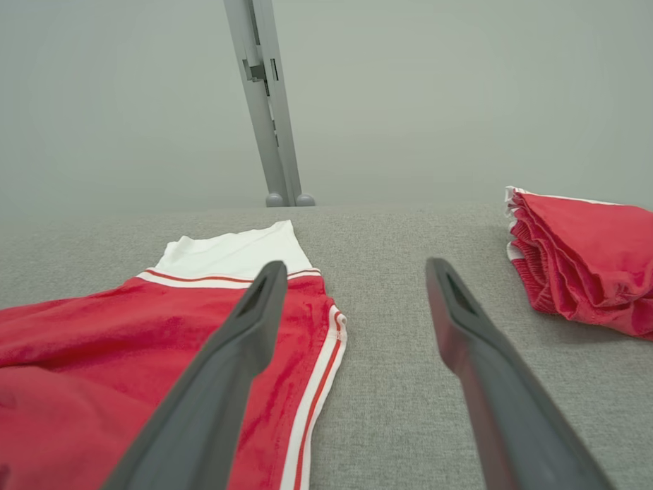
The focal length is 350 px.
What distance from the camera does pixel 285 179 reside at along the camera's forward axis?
0.743m

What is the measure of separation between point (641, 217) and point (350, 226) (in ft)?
0.858

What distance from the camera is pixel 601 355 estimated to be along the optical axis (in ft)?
0.709

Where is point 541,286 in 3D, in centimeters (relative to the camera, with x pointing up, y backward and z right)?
(-3.2, -25.9, 16.5)

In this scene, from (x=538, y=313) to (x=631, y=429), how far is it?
8.8 cm

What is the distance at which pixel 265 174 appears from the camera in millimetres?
748

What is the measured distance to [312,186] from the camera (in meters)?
0.739

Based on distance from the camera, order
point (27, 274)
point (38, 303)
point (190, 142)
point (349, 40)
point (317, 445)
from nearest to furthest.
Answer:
point (317, 445)
point (38, 303)
point (27, 274)
point (349, 40)
point (190, 142)

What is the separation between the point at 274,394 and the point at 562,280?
20.1cm

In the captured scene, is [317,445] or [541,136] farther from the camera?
[541,136]

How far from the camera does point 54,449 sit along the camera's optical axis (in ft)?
0.546

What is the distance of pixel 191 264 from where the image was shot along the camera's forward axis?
330mm

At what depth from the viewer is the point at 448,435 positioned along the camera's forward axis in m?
0.188

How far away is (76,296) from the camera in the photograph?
32.0cm

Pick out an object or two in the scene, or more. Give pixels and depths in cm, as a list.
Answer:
- grey post (266,96): 65.4 cm

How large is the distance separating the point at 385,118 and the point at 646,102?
45.4cm

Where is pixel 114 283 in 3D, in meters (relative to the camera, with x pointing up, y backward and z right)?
(-0.035, -0.329, -0.195)

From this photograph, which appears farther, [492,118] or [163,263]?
[492,118]
